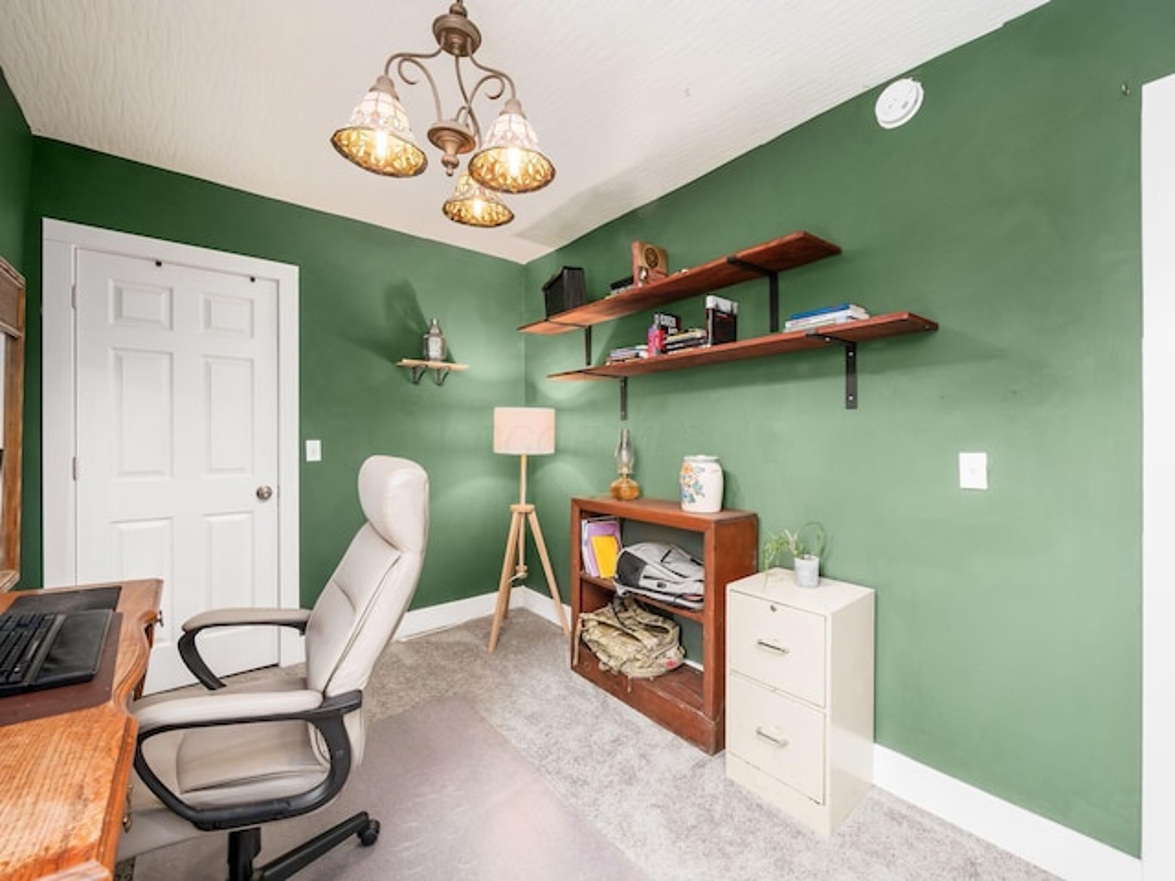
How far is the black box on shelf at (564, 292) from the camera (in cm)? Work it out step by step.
Endpoints: (563, 266), (563, 312)
Physical size ≈ 26.0 cm
Size in pixels = 312 - 266 = 46 px
Focal length ≈ 520 px
Distance from the camera = focal length * physical size / size in pixels = 520 * 26.0 / 46 = 293.9 cm
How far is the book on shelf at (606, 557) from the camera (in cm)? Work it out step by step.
Endpoints: (604, 534), (604, 579)
Physical size ≈ 23.3 cm
Size in pixels = 579 - 534 = 45 px
Distance from the camera = focal length * physical size / size in pixels = 520 * 23.3 / 45 = 269.2 cm
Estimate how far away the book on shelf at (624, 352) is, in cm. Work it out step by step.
Endpoints: (607, 356), (646, 350)
Physical size ≈ 19.8 cm
Size in pixels = sqrt((646 - 607)^2 + (356 - 350)^2) = 39 px
Distance from the camera = focal length * physical size / size in pixels = 520 * 19.8 / 39 = 264.0 cm
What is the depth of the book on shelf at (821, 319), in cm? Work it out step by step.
Endpoints: (783, 326), (865, 309)
Physical size ≈ 28.3 cm
Size in pixels = sqrt((865 - 783)^2 + (326 - 309)^2) = 84 px
Distance from the camera = focal length * physical size / size in pixels = 520 * 28.3 / 84 = 175.2 cm
